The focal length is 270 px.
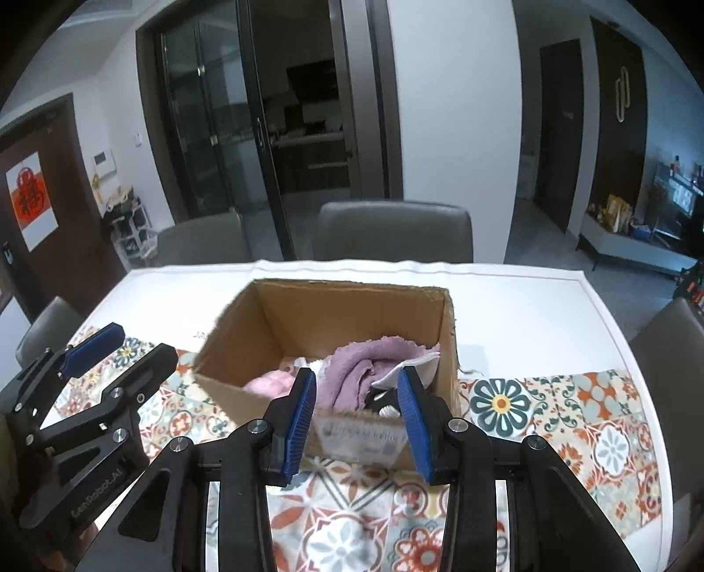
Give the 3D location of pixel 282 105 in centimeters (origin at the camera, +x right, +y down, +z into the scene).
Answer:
(-94.1, -253.1, 270.5)

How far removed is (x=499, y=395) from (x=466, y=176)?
3.748 ft

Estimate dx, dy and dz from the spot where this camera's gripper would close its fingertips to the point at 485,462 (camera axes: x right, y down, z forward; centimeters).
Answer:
(3.6, 0.9, -6.8)

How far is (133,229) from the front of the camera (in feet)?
4.613

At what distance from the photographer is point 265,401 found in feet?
0.623

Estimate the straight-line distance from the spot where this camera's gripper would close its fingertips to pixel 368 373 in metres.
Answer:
0.138

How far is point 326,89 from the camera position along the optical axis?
2.514 m

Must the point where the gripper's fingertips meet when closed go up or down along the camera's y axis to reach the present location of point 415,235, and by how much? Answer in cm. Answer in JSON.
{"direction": "up", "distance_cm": 18.5}

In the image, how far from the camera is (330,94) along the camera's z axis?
2.564 metres

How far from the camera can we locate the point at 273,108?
272.6 centimetres

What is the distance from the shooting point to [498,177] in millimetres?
1083

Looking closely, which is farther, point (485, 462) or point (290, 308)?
point (290, 308)

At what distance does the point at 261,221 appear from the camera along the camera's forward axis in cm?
163.8

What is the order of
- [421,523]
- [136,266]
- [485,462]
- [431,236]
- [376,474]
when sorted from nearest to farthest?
[485,462]
[421,523]
[376,474]
[431,236]
[136,266]

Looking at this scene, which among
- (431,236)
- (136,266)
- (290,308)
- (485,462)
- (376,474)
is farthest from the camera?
(136,266)

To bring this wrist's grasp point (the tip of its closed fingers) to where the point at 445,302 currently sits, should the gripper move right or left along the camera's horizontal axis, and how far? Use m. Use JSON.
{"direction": "right", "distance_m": 0.088}

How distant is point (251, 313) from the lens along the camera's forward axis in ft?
1.028

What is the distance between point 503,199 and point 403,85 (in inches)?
28.98

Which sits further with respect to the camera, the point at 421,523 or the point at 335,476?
the point at 335,476

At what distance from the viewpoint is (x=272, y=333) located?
36.1 centimetres

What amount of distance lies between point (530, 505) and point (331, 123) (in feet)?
11.913

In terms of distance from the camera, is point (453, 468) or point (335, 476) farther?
point (335, 476)

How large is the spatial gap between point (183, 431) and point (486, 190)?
1.435 metres

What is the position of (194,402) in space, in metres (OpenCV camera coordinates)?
(-0.251, 0.154, 0.349)

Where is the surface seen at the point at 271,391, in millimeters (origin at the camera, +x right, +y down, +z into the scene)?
(-90, 94, 268)

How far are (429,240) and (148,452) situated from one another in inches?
26.32

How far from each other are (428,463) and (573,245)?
2.796 meters
